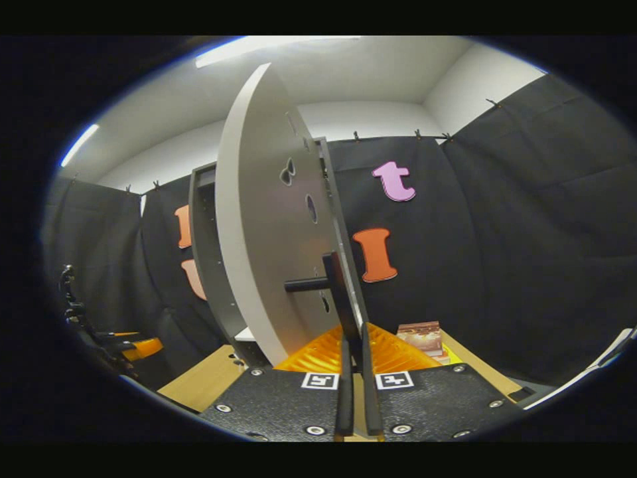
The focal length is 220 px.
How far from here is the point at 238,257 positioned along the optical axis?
0.091m

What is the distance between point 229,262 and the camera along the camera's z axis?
9.2 centimetres

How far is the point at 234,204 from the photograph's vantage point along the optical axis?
3.55 inches

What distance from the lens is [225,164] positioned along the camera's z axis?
0.093m

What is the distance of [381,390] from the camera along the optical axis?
52mm

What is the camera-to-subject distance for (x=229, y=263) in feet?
0.303

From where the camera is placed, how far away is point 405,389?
5.1 centimetres
